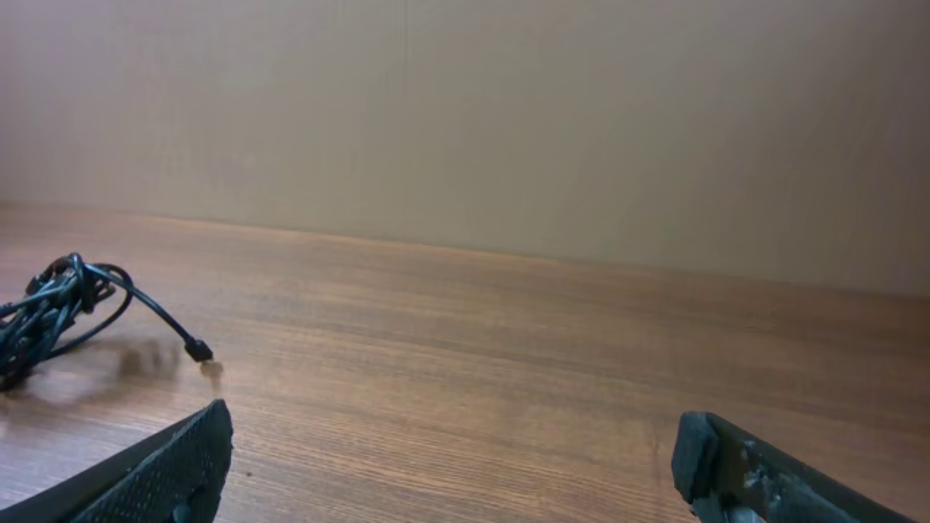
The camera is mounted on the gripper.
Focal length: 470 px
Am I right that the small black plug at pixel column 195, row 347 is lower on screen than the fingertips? no
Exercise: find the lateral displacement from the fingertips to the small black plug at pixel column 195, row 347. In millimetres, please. left 230
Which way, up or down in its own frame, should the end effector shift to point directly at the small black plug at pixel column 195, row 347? down
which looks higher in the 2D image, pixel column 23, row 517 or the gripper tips the gripper tips
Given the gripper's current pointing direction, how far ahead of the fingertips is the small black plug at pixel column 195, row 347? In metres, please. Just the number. 0.263
